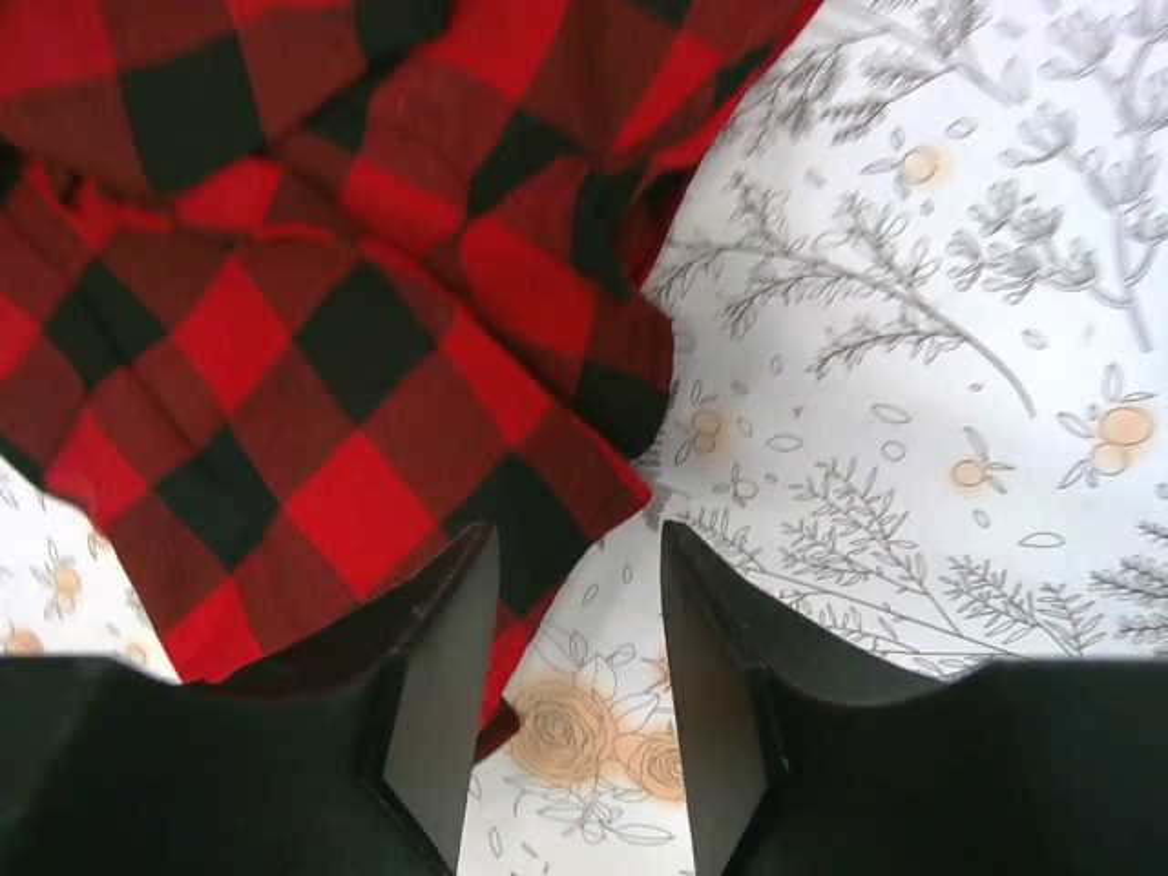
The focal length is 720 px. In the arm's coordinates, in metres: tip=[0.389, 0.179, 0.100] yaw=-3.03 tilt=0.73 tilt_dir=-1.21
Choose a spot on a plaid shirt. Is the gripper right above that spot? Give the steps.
Plaid shirt: pixel (274, 347)
Where the gripper would land: (620, 486)
Offset right in the image: about -0.120 m
Offset up in the image: about 0.037 m
Image right, in the arm's axes = (cos(yaw), sin(yaw)) = (cos(-3.03), sin(-3.03)) = (-0.994, -0.111)
Image up, in the arm's axes = (-sin(yaw), cos(yaw)) = (0.111, -0.994)
Move = offset right * image right + offset up * image up = -0.120 * (-0.994, -0.111) + 0.037 * (0.111, -0.994) = (0.123, -0.023) m
Goal = tip + move = (0.389, 0.179) + (0.123, -0.023) = (0.512, 0.156) m
Distance to move = sqrt(0.123^2 + (-0.023)^2) = 0.125 m
Lined up (within 0.02 m)? 0.125 >= 0.02, so no
